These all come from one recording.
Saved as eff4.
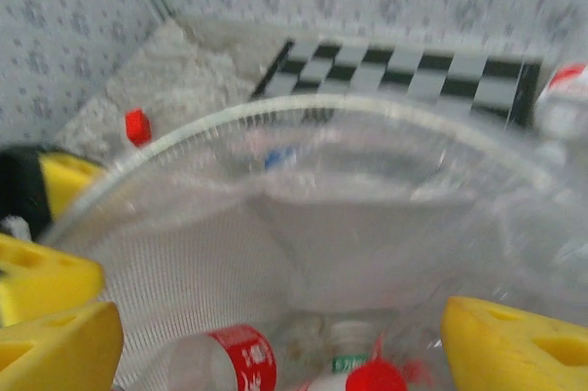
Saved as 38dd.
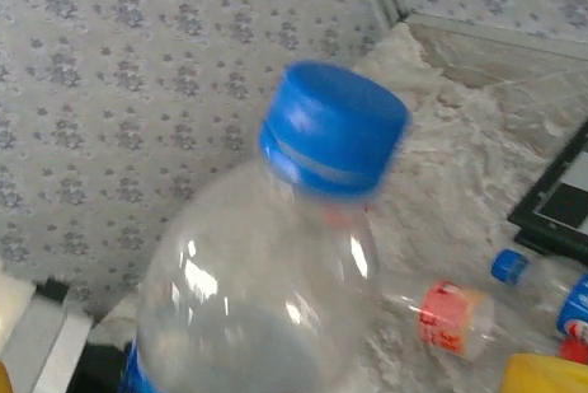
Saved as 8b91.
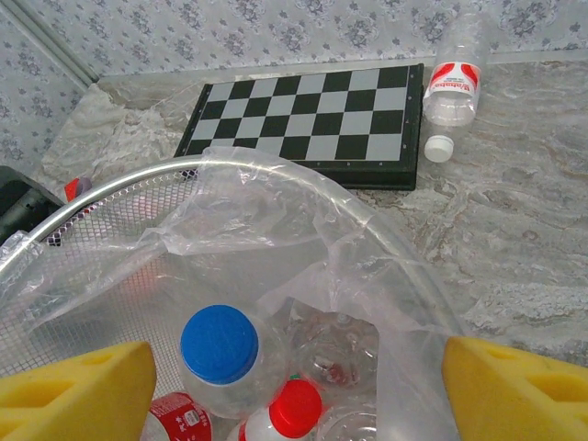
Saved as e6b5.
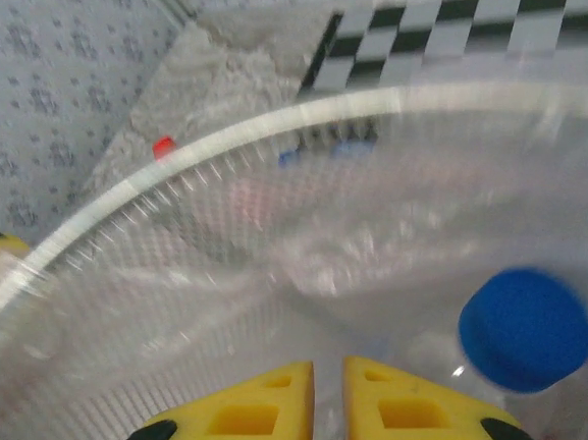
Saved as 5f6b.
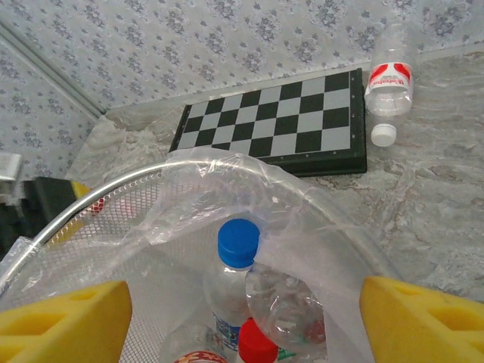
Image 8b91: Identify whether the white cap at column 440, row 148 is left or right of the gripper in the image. right
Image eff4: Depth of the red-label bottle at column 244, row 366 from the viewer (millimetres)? 281
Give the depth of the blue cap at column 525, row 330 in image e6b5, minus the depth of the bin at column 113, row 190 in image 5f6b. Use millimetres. -102
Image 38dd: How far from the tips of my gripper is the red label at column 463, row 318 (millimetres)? 380
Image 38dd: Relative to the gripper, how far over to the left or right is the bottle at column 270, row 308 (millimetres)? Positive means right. +3
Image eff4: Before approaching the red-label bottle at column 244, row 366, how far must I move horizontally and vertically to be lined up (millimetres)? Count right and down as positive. (-25, +178)
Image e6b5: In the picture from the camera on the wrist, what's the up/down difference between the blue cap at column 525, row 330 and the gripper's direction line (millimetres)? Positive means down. -5
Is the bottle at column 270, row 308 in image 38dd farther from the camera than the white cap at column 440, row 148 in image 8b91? no
